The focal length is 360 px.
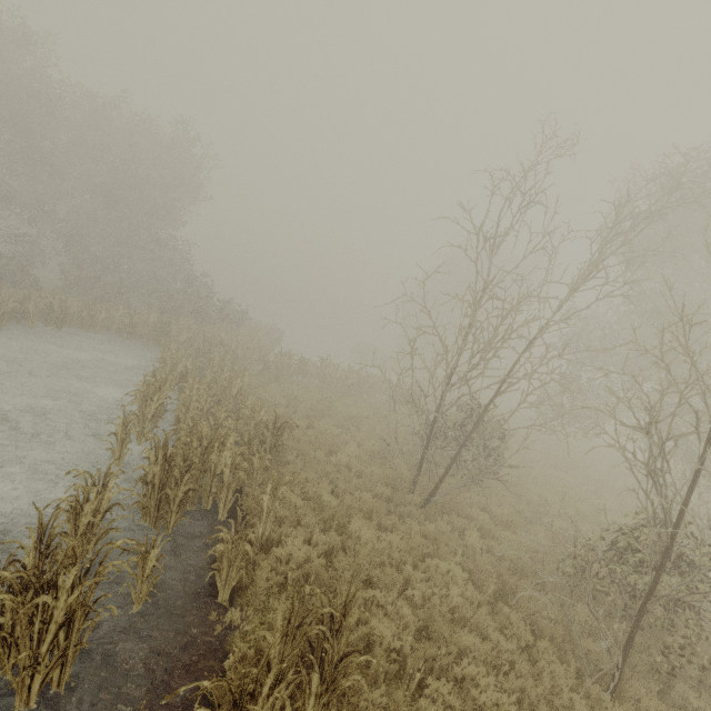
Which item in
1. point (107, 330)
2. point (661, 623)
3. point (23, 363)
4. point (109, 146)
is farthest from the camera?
point (109, 146)

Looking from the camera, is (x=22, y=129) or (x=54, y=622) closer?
(x=54, y=622)

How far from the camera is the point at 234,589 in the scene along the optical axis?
6.03m

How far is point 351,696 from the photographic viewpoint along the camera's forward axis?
4867 millimetres

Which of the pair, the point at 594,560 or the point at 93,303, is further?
the point at 93,303

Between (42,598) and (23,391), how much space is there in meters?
10.4

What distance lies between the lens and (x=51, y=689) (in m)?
4.07

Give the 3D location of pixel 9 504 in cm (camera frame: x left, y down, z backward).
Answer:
(642, 277, -659)

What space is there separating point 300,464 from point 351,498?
1990 mm

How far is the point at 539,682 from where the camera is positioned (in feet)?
18.2

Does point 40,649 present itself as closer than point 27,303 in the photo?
Yes

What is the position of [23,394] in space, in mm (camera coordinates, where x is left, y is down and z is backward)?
(10159, 1208, -10891)

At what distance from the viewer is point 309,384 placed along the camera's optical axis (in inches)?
798

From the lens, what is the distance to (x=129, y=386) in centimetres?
1394

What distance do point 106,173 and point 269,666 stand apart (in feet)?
99.9

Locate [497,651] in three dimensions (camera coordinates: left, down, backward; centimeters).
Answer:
(-242, 506, -607)

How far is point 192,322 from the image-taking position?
928 inches

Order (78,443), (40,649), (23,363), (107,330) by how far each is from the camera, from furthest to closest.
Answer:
(107,330) → (23,363) → (78,443) → (40,649)

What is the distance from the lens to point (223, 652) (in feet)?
16.3

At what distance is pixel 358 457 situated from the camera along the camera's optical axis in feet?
42.4

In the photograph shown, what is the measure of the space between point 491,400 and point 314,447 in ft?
19.5
